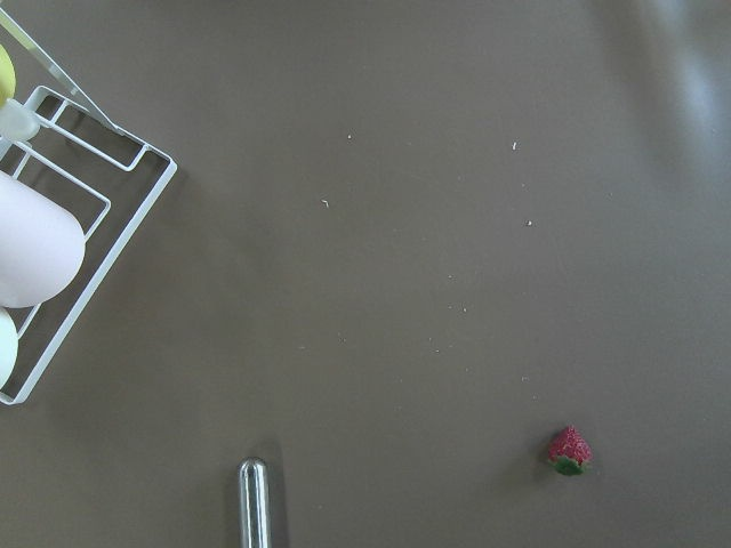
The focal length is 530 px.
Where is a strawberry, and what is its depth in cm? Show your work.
Position in the image: (569, 451)
Opposite edges: (554, 466), (585, 440)
Apparent span = √((585 − 554)² + (466 − 440)²) = 40 px
Physical span ≈ 3.2 cm
Distance = focal length × physical span / apparent span = 530 × 3.2 / 40 = 42.4 cm
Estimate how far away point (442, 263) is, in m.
0.451
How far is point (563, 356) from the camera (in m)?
0.446
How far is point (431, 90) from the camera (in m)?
0.474
